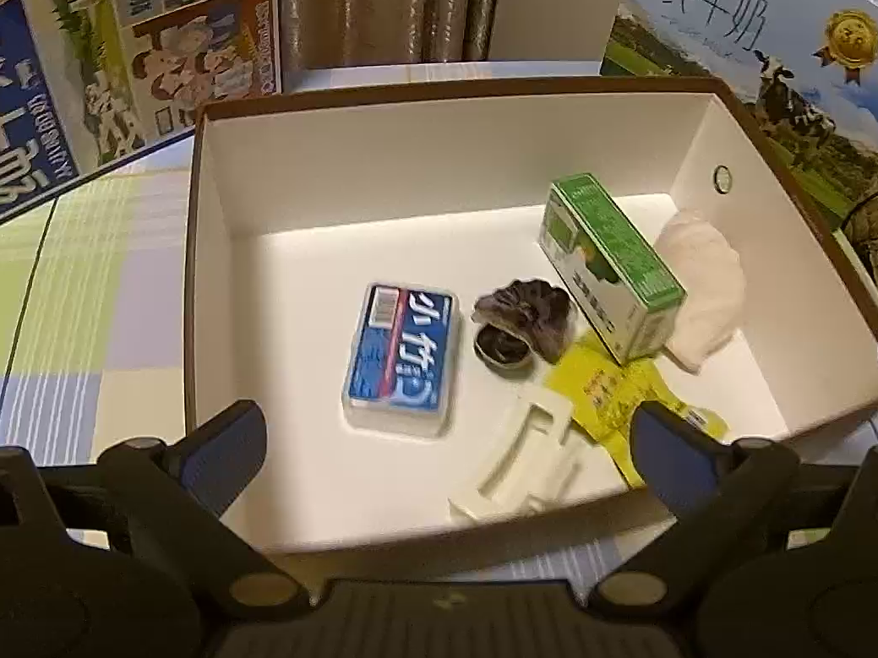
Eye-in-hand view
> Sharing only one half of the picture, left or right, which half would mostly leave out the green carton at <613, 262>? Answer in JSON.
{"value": "left"}
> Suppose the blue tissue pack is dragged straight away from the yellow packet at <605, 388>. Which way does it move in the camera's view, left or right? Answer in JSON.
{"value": "left"}
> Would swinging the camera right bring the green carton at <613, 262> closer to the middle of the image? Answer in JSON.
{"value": "yes"}
